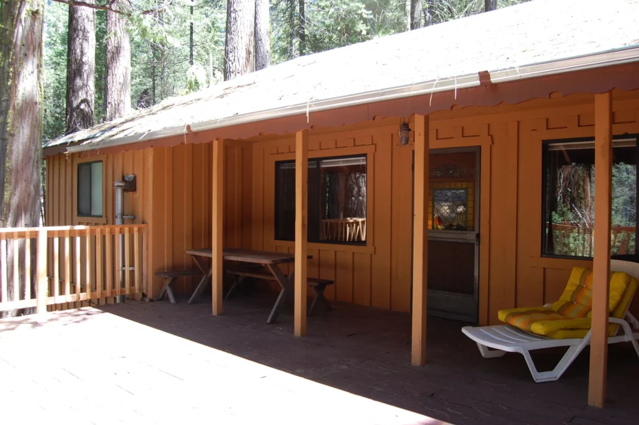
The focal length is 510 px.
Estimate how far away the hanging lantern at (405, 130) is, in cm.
511.7
